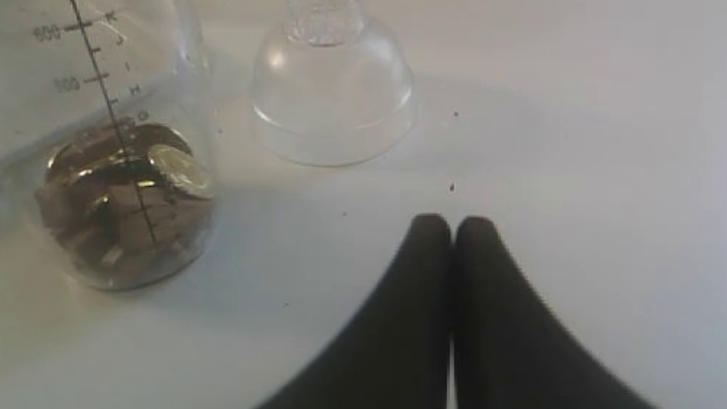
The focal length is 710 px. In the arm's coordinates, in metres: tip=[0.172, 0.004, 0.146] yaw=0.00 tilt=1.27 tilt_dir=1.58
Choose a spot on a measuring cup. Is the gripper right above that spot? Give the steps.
Measuring cup: at (118, 92)
Where the gripper would land: below the picture
Offset right in the picture ≈ -0.109 m
Offset up in the picture ≈ 0.117 m
Picture right, in the arm's axes = (cos(yaw), sin(yaw)) = (cos(0.00), sin(0.00)) = (1.000, 0.000)
Picture up, in the arm's axes = (-sin(yaw), cos(yaw)) = (0.000, 1.000)
Move = offset right * picture right + offset up * picture up = -0.109 * (1.000, 0.000) + 0.117 * (0.000, 1.000) = (-0.109, 0.117) m
Target = tip + move = (0.172, 0.004) + (-0.109, 0.117) = (0.063, 0.121) m
Length of the move = sqrt((-0.109)^2 + 0.117^2) = 0.160 m
Lined up (within 0.02 m)? 0.160 >= 0.02, so no
